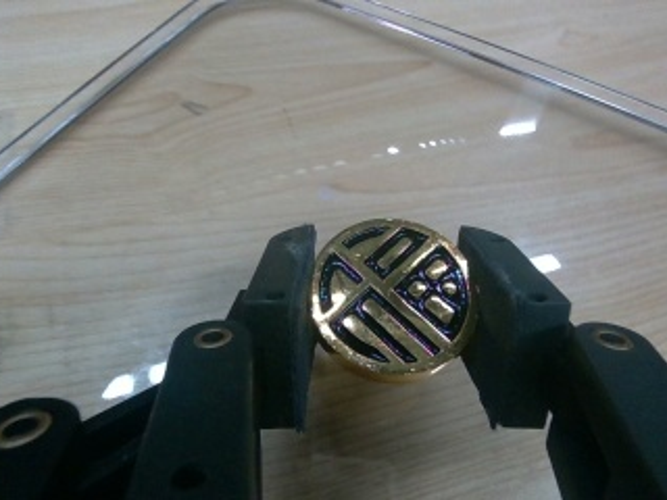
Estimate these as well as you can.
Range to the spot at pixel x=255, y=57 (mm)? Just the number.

175

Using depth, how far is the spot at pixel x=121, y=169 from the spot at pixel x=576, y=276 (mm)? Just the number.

144

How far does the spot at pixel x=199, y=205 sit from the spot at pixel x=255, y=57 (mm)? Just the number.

72

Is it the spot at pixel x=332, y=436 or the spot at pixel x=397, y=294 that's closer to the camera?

spot at pixel x=397, y=294

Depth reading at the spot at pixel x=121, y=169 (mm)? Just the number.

144

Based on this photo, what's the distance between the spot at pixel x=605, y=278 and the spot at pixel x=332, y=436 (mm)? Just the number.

94

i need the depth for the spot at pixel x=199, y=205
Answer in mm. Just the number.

139

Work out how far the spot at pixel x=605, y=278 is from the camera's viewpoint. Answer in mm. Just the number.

134

